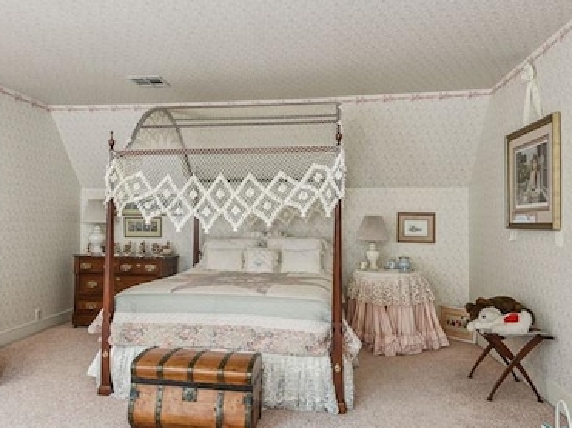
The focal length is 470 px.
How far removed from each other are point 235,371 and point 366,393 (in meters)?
1.31

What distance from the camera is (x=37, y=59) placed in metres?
3.88

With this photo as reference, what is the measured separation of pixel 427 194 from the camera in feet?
19.6

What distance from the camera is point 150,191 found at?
358 centimetres

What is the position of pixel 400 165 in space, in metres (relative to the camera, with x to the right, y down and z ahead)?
(1.32, -0.57, 5.67)

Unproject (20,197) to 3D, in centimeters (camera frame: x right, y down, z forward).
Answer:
(-295, -18, 506)

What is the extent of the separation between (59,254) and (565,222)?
17.6 ft

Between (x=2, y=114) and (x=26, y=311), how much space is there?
7.17 feet

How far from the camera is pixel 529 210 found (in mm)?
3902

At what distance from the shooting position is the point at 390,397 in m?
3.67

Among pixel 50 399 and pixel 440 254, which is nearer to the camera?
pixel 50 399

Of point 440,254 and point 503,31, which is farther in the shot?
point 440,254

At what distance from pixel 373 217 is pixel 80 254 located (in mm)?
3615

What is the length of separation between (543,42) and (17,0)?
3675mm

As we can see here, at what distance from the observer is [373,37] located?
11.6 ft

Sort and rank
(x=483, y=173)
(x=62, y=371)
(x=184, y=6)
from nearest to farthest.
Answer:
(x=184, y=6)
(x=62, y=371)
(x=483, y=173)

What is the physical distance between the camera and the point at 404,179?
19.2 feet

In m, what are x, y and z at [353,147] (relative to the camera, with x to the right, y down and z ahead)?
(0.75, -0.76, 5.44)

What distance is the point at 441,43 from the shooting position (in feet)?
12.1

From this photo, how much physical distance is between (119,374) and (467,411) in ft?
8.37

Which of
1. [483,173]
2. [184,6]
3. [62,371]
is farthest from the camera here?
[483,173]

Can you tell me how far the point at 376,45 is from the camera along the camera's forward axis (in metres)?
3.68
